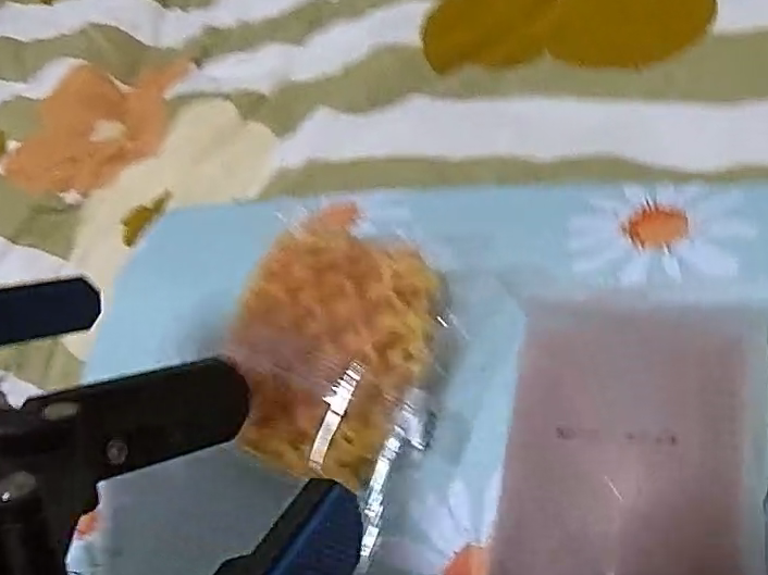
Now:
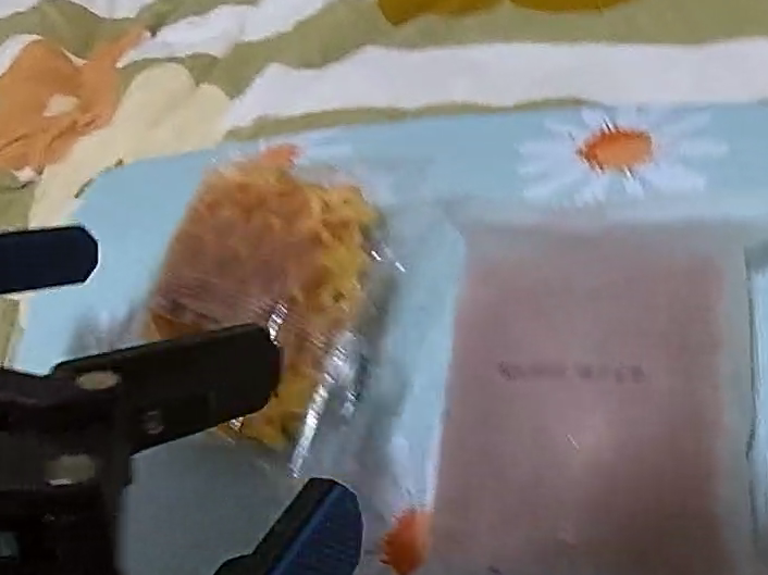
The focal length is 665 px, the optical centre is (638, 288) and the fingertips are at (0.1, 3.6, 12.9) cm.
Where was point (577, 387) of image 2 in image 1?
[620, 447]
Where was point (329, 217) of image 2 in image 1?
[398, 285]
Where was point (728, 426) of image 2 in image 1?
[748, 482]
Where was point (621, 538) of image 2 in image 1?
out of view
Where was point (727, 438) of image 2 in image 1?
[747, 493]
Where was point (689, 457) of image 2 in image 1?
[714, 508]
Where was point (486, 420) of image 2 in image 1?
[541, 473]
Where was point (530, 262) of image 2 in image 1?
[582, 336]
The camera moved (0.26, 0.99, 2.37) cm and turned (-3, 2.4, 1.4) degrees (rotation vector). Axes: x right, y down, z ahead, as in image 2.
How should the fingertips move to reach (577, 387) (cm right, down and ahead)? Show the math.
In image 1: (620, 447)
Lens distortion: too large to triangulate
Depth ≈ 12.8 cm
Right of the camera = (x − centre x) × depth / focal length = (577 − 638) × 12.8 / 665 = -1.2 cm
Down from the camera = (y − centre y) × depth / focal length = (387 − 288) × 12.8 / 665 = 1.9 cm
Offset = (right, down, depth) − fingertips = (-1.2, 1.9, 12.8) − (0.1, 3.6, 12.9) = (-1.3, -1.7, -0.1) cm
Between the fingers? maybe
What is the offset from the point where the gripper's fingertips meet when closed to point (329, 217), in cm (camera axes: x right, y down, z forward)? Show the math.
In image 1: (398, 285)
Lens distortion: too large to triangulate
Depth ≈ 16.5 cm
Right of the camera ≈ -8.3 cm
Down from the camera ≈ -1.9 cm
Offset = (right, down, depth) − fingertips = (-8.3, -1.9, 16.5) − (0.1, 3.6, 12.9) = (-8.4, -5.5, 3.6) cm
Between the fingers? no
